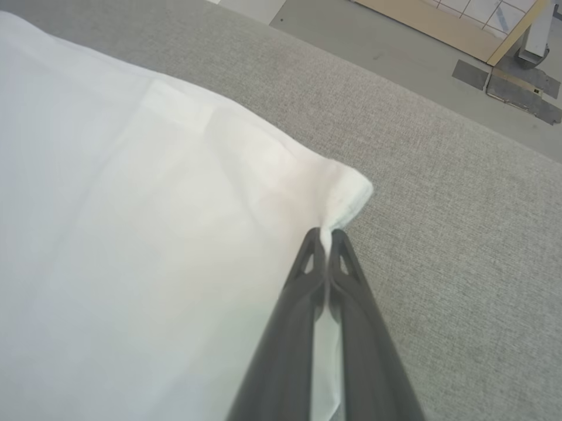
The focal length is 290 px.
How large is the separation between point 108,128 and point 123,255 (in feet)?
0.234

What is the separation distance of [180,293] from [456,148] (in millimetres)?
175

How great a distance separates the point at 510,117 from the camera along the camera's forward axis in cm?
52.4

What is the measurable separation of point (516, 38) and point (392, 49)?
0.229 meters

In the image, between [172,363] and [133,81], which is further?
[133,81]

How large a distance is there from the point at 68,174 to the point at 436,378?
211 mm

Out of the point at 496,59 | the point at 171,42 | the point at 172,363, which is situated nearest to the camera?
the point at 172,363

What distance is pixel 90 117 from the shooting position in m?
0.169

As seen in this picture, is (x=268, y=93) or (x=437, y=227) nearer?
(x=437, y=227)

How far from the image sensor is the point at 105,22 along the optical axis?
0.196 m

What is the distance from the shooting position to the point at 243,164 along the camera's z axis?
0.512 ft

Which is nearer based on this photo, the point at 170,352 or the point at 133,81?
the point at 170,352

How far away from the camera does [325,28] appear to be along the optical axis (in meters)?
0.608

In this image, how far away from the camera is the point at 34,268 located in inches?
5.93

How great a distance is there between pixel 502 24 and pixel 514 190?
535mm

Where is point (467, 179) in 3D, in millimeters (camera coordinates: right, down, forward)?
(109, -18, 156)

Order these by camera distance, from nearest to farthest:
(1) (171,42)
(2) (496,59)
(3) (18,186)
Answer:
(3) (18,186), (1) (171,42), (2) (496,59)

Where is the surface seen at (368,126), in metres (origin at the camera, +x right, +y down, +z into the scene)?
(0.053, -0.051, 0.168)

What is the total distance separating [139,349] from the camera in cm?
13.8

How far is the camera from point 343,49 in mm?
594

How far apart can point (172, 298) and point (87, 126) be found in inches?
4.20

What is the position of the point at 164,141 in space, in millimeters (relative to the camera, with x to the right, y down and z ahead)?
(-61, -37, 162)

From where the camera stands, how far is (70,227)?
0.154 m
